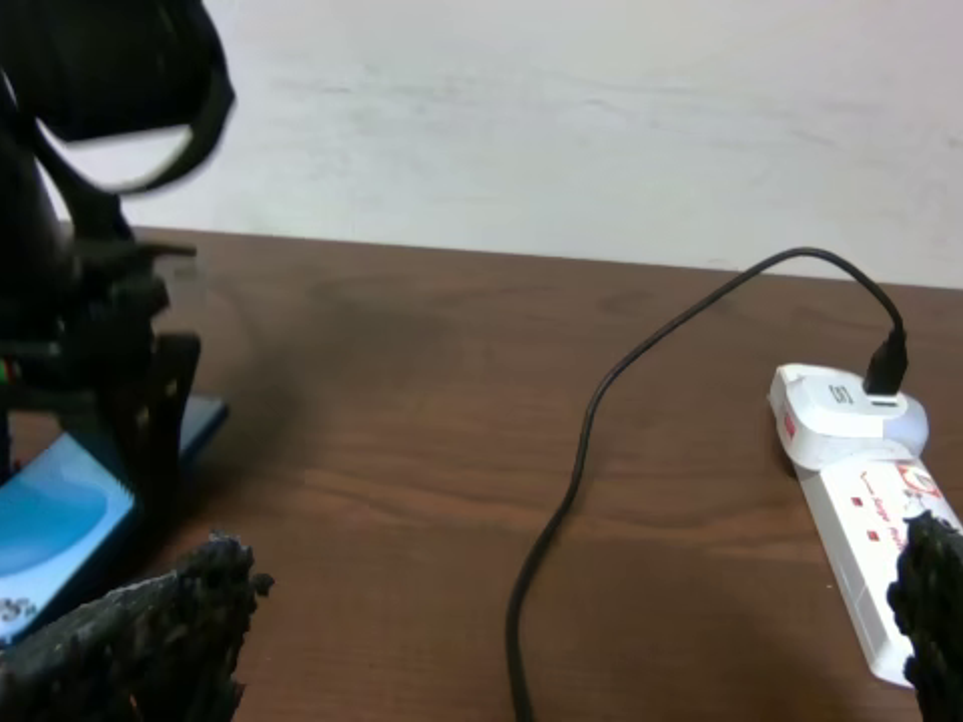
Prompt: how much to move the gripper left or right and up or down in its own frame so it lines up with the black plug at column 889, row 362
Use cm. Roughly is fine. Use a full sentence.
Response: To line the gripper up with the black plug at column 889, row 362 in its own frame, it should move 17 centimetres to the right and 7 centimetres down.

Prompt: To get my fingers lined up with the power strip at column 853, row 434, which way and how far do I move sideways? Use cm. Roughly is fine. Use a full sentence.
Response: I need to move sideways to line up with the power strip at column 853, row 434, and the move is 15 centimetres to the right.

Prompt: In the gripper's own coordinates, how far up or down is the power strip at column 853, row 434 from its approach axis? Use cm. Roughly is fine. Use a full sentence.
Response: The up/down move of the end effector in its own frame that lines it up with the power strip at column 853, row 434 is 10 centimetres down.

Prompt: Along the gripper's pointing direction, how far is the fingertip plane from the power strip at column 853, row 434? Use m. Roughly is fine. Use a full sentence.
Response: Only counting the approach direction, the power strip at column 853, row 434 is forward of the fingertip plane by 0.21 metres.

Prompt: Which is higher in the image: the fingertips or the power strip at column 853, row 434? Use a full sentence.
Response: The power strip at column 853, row 434 is higher in the image.

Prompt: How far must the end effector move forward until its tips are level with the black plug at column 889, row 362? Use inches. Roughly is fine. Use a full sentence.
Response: To be level with the black plug at column 889, row 362, the gripper must still advance 9 inches.

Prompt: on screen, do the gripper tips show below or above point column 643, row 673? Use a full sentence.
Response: In the shot, the gripper tips are above point column 643, row 673.

